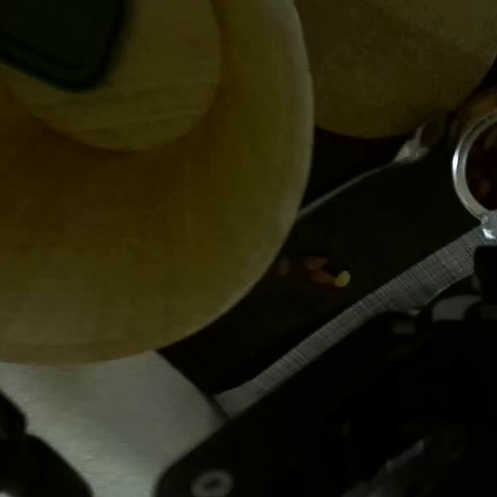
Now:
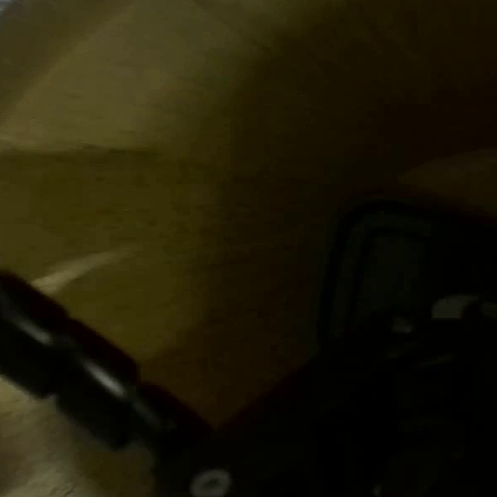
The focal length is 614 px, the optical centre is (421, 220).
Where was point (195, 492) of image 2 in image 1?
on the gripper
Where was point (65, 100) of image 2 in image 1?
out of view
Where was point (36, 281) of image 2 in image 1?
out of view
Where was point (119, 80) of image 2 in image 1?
out of view
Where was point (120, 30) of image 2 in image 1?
out of view
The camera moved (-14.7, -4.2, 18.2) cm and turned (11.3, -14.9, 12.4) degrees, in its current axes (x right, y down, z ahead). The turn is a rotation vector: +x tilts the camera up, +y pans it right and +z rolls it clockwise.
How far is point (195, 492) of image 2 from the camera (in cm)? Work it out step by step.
Match in image 1: it moves with the camera, so can't triangulate
Depth by eye ≈ 8.0 cm
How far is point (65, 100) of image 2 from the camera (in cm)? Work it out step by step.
Match in image 1: out of view, so can't triangulate
Depth by eye ≈ 13.5 cm
